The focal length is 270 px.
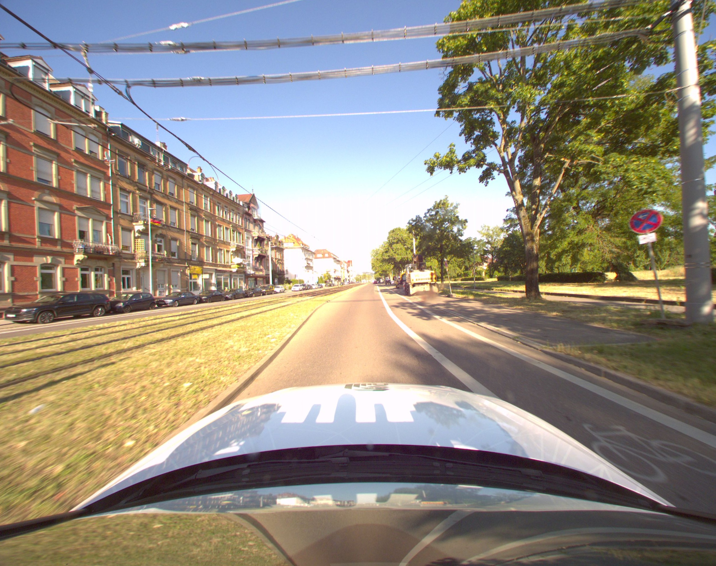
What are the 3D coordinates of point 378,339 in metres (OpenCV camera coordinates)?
(0.42, 1.54, 7.20)

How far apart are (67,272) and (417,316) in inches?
1038

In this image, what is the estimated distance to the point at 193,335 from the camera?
7590mm

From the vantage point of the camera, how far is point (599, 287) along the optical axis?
17.0 m

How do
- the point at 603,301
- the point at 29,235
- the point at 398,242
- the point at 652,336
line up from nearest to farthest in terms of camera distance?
the point at 652,336, the point at 603,301, the point at 29,235, the point at 398,242

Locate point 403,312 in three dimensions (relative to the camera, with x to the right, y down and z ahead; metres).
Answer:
(2.06, 1.54, 13.55)

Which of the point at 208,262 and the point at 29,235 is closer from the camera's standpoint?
the point at 29,235

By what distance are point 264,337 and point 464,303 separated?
13069 mm

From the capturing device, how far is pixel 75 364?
5102mm

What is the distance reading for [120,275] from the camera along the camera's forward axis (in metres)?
24.6

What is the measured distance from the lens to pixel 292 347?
6.48 metres

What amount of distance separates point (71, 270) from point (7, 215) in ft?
15.8

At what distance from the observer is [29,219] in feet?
59.8

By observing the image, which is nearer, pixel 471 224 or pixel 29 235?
pixel 29 235

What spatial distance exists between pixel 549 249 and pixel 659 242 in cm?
716

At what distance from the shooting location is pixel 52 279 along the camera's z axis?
2016 cm

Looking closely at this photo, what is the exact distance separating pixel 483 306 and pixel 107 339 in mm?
14912

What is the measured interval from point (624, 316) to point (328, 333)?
886 centimetres

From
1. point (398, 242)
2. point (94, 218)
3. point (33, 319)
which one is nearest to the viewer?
point (33, 319)

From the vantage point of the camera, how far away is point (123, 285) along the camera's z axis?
82.3 feet

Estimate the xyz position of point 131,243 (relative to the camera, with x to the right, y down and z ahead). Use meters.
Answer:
(-22.35, -3.62, 25.80)

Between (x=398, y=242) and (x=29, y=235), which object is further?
(x=398, y=242)

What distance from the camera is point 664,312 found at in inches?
313
